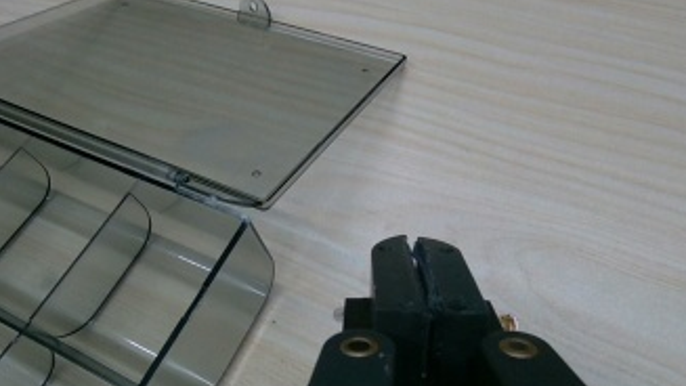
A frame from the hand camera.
What's the overall length of the thin grey divider at (x=68, y=309)? Answer in a sentence. In real life, the thin grey divider at (x=68, y=309) is about 61 mm long.
If I'm looking through this camera, how far away is the thin grey divider at (x=68, y=309)? Answer in a sentence. Measured from the camera, the thin grey divider at (x=68, y=309) is 179 mm away.
